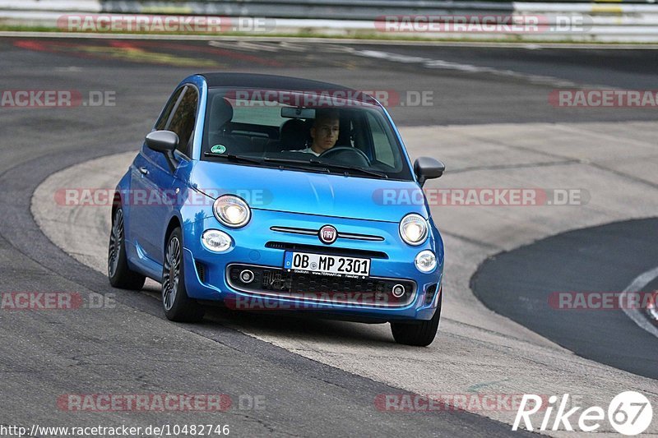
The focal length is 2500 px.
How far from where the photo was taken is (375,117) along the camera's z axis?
62.7 ft

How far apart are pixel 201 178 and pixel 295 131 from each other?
1.45 meters

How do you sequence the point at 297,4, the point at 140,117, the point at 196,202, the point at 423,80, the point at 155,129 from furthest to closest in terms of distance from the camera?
the point at 297,4 > the point at 423,80 > the point at 140,117 > the point at 155,129 > the point at 196,202

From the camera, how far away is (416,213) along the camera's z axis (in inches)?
669

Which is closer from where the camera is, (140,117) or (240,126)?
(240,126)

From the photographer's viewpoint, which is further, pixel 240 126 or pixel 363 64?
pixel 363 64

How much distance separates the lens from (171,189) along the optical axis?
1764 centimetres

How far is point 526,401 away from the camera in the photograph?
14.1 m

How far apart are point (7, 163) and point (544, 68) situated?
3540 cm

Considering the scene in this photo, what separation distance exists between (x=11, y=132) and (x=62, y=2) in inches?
978

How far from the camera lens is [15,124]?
38.7 meters

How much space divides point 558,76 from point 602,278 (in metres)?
33.8

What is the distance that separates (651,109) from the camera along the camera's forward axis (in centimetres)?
5834

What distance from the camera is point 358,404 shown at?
13.1 metres

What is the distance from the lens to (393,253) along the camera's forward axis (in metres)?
16.5

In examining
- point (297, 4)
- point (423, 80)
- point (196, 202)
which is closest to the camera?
point (196, 202)

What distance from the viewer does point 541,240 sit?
35.1m

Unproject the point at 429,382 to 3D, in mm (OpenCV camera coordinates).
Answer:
(593, 963, 14680)

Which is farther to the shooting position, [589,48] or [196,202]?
[589,48]

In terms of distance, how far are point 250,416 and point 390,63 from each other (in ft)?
164

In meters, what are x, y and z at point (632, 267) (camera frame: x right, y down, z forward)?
(3.95, 0.63, 32.44)

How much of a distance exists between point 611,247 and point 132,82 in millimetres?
16222

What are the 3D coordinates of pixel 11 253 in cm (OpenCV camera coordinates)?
(-279, 30, 2191)
